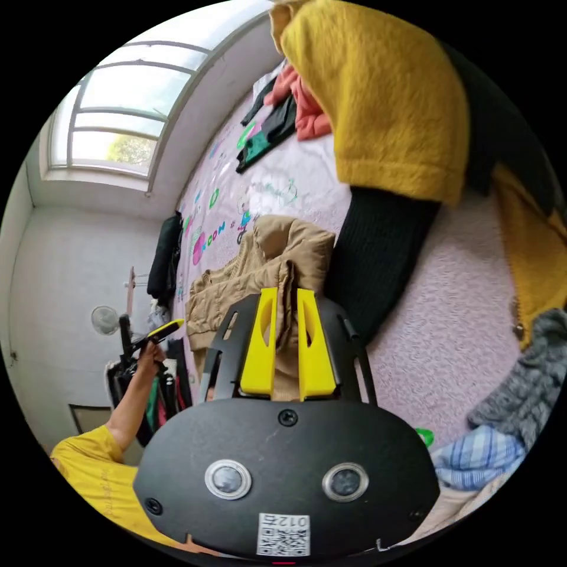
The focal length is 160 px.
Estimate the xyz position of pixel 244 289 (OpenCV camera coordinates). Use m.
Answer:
(-0.080, -0.002, 0.328)

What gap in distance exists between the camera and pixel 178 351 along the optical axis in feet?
2.76

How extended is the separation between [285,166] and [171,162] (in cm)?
214.7

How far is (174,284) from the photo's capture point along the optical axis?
3.745 ft

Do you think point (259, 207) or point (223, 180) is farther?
point (223, 180)

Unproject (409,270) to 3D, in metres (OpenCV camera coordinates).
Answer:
(0.161, -0.024, 0.176)

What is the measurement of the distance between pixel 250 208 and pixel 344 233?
336 millimetres

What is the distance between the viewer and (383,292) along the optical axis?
0.19 m

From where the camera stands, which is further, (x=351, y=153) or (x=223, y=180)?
(x=223, y=180)

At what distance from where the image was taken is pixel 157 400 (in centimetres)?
64.6

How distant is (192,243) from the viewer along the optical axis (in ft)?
2.96

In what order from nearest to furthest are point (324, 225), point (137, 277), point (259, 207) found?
1. point (324, 225)
2. point (259, 207)
3. point (137, 277)

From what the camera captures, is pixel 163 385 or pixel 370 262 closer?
pixel 370 262

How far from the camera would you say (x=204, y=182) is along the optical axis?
98.2 cm

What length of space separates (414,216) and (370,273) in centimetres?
9.8

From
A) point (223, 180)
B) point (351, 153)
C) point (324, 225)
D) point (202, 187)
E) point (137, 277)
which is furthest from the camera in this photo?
point (137, 277)

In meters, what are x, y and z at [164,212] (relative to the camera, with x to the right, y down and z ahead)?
(-1.976, -1.277, 2.133)

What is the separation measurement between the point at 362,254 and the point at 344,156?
0.481 ft

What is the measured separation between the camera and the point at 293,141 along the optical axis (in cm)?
35.7

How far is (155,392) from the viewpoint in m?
0.65

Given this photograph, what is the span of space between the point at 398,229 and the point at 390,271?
0.06 metres

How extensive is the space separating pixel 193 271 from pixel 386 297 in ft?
2.88

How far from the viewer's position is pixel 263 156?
1.491ft
